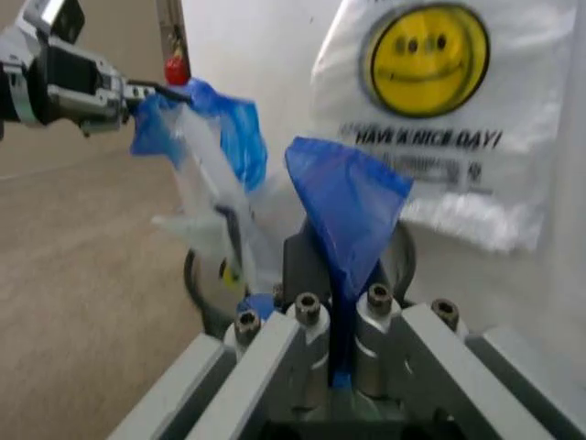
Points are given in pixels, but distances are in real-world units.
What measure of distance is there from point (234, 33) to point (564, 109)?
2.240 ft

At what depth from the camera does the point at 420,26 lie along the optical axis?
0.411 meters

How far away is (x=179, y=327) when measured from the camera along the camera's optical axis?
2.161 ft

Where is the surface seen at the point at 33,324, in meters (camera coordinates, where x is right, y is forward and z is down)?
(-0.622, 0.711, 0.181)

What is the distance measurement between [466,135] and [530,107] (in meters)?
0.072

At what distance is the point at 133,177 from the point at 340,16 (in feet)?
4.630

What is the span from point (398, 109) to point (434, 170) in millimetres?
87

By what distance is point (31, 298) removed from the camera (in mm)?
797

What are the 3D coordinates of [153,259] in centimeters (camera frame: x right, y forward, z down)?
(-41.3, 89.2, 8.1)

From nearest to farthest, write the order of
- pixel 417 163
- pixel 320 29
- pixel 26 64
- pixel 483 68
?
pixel 26 64, pixel 483 68, pixel 417 163, pixel 320 29

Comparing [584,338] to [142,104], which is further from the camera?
[584,338]

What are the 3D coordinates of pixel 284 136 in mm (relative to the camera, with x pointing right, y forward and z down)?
(-15, 722, -160)

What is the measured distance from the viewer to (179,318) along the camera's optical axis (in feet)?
2.244

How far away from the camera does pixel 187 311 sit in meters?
0.704

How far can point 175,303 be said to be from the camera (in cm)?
72.5

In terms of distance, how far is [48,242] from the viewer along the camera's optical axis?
3.428ft

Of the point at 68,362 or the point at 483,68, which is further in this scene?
the point at 68,362

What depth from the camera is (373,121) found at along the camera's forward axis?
0.473 metres

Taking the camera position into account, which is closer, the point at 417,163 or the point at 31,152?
the point at 417,163

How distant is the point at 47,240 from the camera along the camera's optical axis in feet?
3.489

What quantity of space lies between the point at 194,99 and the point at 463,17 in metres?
0.346

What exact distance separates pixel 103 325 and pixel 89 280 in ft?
0.695

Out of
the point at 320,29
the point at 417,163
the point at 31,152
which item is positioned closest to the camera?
the point at 417,163
